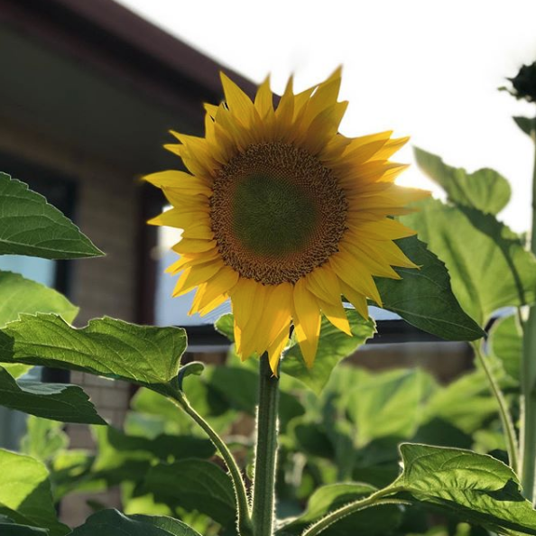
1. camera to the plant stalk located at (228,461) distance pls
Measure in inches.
Depth: 32.7 in.
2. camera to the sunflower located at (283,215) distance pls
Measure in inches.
Depth: 33.4 in.
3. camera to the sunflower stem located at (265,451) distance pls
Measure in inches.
Depth: 32.0 in.
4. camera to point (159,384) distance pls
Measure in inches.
Depth: 32.4 in.
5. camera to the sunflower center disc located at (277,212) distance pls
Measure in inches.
Depth: 33.6 in.
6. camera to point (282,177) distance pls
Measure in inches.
Depth: 33.1 in.
